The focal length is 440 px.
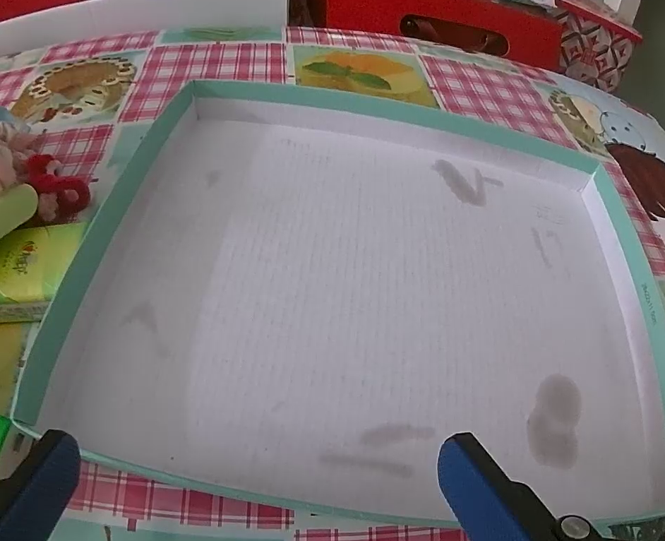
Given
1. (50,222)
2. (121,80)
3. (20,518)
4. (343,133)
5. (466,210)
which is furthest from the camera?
(121,80)

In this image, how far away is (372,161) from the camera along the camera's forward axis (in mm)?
261

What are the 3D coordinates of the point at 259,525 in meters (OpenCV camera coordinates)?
(-0.023, 0.092, 0.136)

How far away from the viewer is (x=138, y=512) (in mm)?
132

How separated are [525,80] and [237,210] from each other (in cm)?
33.9

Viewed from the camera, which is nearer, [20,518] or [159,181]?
[20,518]

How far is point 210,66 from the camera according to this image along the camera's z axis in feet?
1.06

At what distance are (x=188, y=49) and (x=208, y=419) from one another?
12.67 inches

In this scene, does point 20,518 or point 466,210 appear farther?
point 466,210

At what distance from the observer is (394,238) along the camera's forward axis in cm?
22.4

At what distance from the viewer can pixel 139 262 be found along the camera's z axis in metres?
0.19

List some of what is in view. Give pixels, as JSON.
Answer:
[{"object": "shallow teal-rimmed box", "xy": [628, 248]}]

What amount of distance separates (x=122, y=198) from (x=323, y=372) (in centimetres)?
12.8

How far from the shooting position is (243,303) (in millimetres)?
189

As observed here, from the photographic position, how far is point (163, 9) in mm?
387

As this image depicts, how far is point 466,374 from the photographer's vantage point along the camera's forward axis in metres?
0.18

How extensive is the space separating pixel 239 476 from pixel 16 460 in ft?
0.29

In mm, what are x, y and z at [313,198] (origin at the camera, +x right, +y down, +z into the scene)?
(-10, -39, 234)
